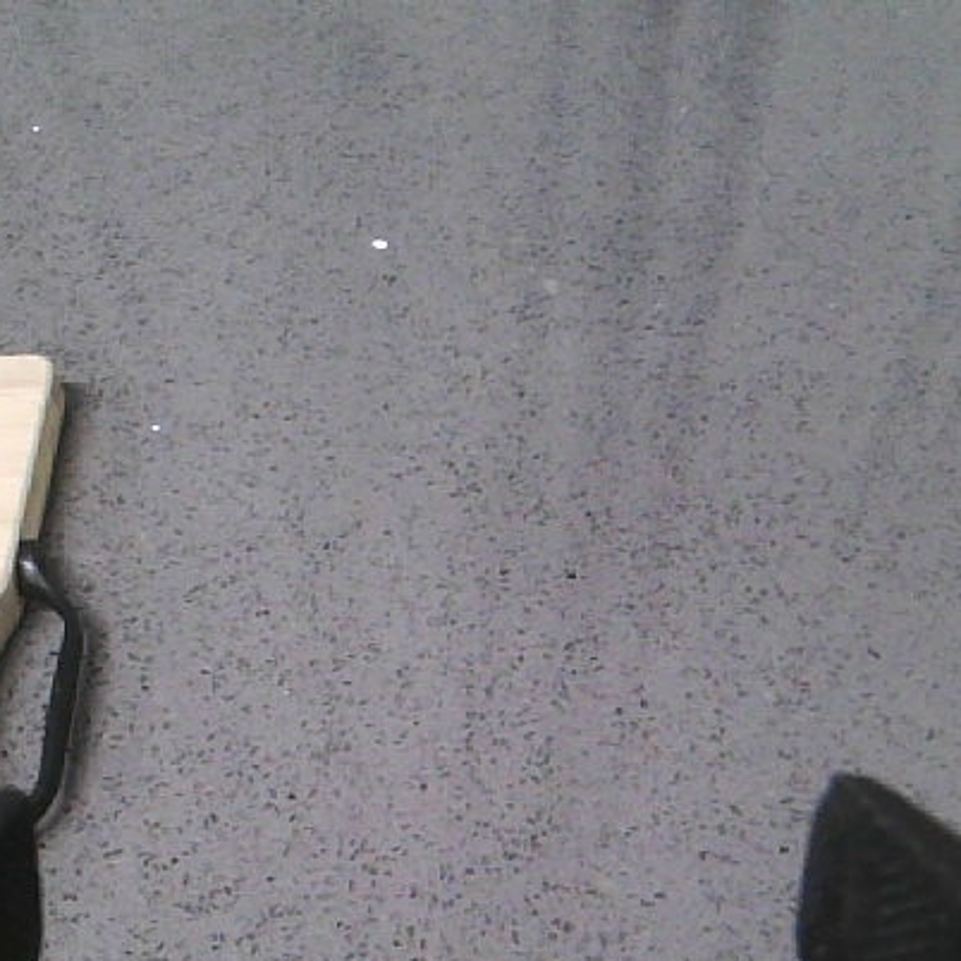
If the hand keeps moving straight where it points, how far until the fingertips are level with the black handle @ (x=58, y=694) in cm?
About 19.0 centimetres.
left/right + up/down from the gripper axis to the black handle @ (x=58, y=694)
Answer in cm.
Left by 10.1 centimetres; down by 7.9 centimetres.
